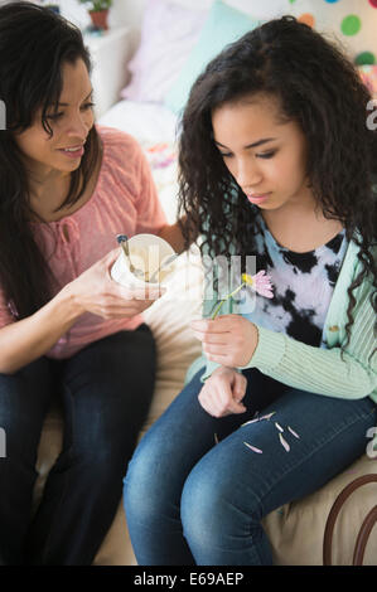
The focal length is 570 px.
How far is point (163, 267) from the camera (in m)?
0.829
